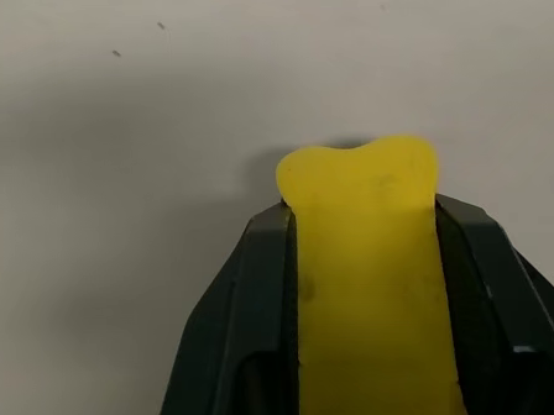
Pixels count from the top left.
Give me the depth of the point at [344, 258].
Approx. 8.7 centimeters
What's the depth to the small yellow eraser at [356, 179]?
Approx. 9.2 centimeters
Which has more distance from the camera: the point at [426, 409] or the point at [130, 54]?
The point at [130, 54]
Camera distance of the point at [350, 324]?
Approx. 8.2 centimeters
